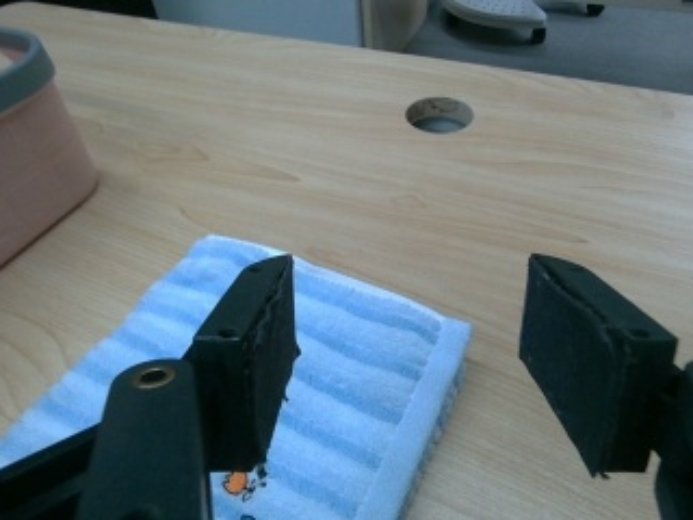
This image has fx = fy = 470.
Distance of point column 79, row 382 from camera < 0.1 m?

no

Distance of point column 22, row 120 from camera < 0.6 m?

yes

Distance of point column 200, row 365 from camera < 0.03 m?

no

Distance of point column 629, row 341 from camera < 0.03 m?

no

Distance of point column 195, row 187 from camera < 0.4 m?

yes

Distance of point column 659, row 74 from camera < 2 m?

yes

